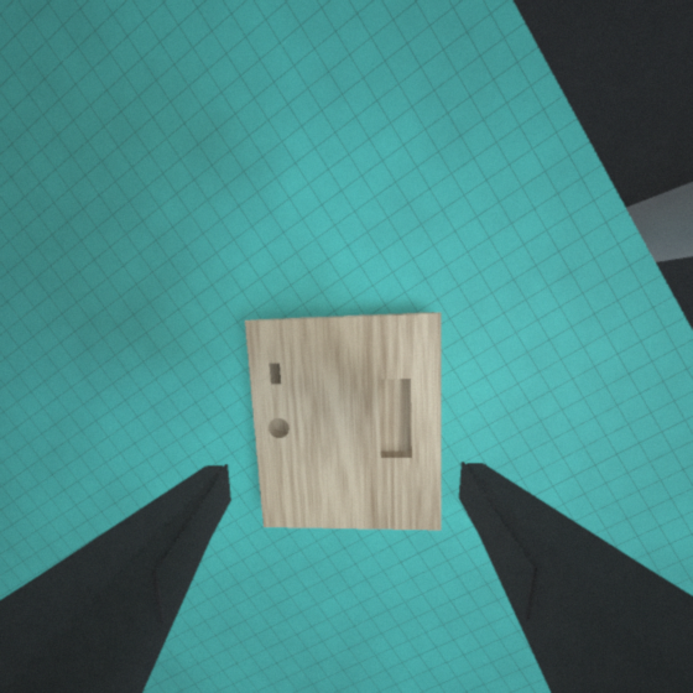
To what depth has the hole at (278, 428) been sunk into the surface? 8 millimetres
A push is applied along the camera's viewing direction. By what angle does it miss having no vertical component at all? 81 deg
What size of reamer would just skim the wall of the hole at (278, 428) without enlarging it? 11 millimetres
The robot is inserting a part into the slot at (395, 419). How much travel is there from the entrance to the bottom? 7 millimetres
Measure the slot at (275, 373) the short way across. 6 millimetres
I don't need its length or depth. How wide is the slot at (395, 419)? 16 millimetres
